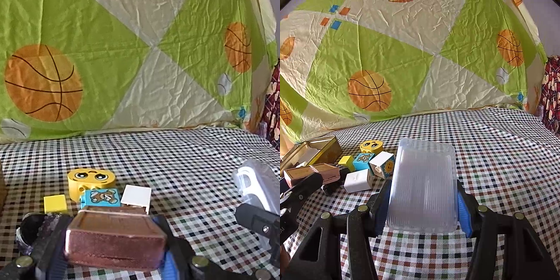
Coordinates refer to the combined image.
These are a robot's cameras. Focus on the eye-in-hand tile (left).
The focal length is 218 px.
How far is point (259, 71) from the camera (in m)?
0.595
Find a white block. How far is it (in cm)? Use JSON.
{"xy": [136, 197], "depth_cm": 24.1}
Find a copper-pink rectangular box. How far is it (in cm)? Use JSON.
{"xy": [114, 240], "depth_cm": 8.3}
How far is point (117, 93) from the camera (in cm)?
44.8
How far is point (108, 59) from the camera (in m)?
0.406
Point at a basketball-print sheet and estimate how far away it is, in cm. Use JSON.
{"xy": [47, 28], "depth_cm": 33.6}
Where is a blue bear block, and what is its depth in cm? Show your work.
Position in the image: (101, 198)
Edge pixels: (79, 199), (120, 197)
Size in pixels = √((120 - 79)² + (199 - 197)²) = 41 px
Real size ≈ 4.5 cm
Distance from the camera = focal length · real size / size in pixels = 218 · 4.5 / 41 = 23.9 cm
